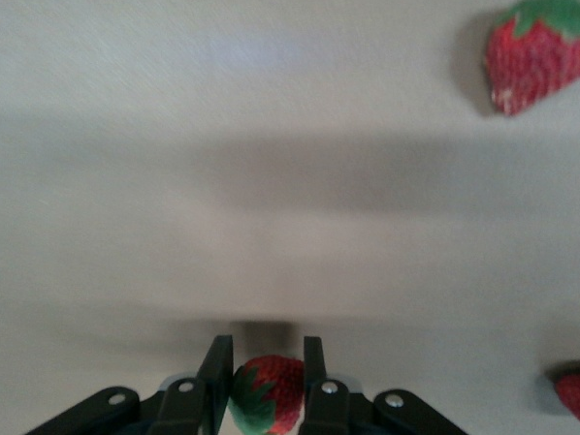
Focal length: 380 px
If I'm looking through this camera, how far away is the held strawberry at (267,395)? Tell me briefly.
Maybe 14.0cm.

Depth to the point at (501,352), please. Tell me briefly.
About 17.1cm.

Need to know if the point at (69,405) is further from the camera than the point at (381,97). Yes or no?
Yes.

